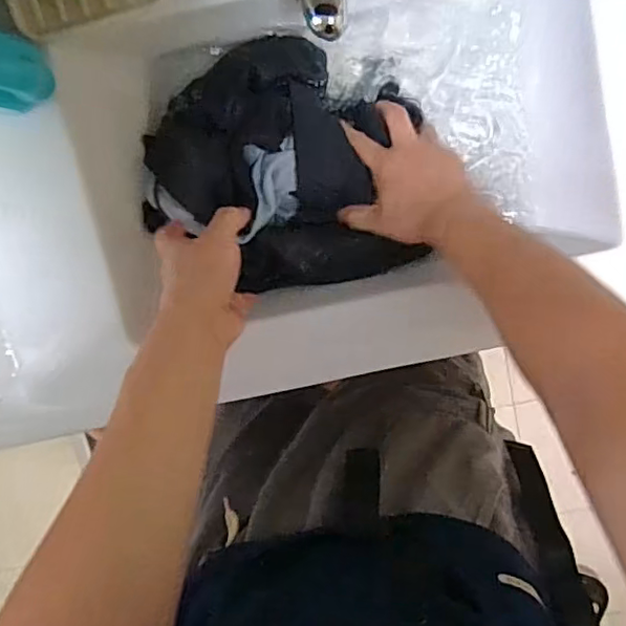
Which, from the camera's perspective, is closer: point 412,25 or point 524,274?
point 524,274

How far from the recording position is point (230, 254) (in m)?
0.492

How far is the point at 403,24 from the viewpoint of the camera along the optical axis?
2.054 feet

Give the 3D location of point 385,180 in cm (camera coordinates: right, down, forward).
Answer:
(7.0, -12.7, 59.3)

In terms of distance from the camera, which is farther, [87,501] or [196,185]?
[196,185]

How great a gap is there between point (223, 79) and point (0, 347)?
0.335 metres

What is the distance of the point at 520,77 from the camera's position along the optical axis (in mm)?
611

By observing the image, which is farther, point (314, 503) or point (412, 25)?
point (412, 25)

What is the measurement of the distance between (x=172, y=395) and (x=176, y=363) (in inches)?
0.87

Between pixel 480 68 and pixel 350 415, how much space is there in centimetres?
40.4

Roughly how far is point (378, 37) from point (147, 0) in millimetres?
231

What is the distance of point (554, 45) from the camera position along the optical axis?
576 millimetres

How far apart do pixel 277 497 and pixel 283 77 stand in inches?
15.65

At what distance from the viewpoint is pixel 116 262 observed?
607 mm

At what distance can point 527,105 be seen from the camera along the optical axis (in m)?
0.618

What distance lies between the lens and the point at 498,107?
0.634 m

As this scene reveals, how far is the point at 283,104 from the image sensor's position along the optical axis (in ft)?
1.991

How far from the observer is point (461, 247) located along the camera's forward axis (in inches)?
20.01

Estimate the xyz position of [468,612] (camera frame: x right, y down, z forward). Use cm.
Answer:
(10.6, 20.1, 42.8)

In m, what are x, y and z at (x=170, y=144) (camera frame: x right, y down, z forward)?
(-0.138, -0.167, 0.621)

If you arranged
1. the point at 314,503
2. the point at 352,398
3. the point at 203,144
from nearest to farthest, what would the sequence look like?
the point at 314,503 < the point at 203,144 < the point at 352,398

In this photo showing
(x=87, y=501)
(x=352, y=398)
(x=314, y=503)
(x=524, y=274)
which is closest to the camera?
(x=87, y=501)

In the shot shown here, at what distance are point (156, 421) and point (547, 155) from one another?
0.455m
